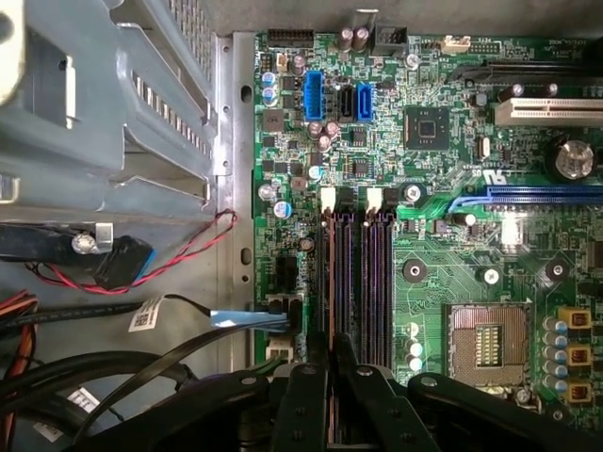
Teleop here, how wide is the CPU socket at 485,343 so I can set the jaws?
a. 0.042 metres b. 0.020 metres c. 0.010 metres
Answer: a
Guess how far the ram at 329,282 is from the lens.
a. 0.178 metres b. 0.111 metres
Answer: a
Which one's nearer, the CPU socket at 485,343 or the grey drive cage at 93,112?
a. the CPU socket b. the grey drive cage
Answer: b
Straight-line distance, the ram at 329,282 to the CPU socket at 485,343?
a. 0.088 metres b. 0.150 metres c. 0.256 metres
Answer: a
